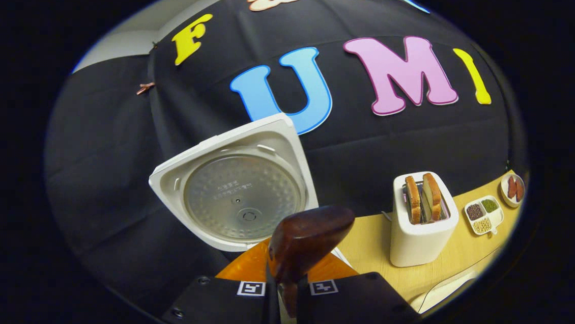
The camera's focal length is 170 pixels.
Quick one: depth of the wooden spoon at (309,242)?
0.058 meters

What's the z-distance of the worktop at (365,242) from the camera?
0.362 meters

What's the camera depth reading for the cooker lid at (235,186)?
0.223 meters

I need to know if the spot at (193,66) is closer than 0.24 meters to the camera. True or false?
False

Checking: how far is the spot at (377,183) from my camera right now?
0.484 meters

In terms of distance to the camera, which is greater: the spot at (273,135) or the spot at (367,120)?
The spot at (367,120)

distance from the worktop at (365,242) to the wooden spoon at (309,242)?
0.425 meters

the depth at the spot at (170,98)?
0.473 meters

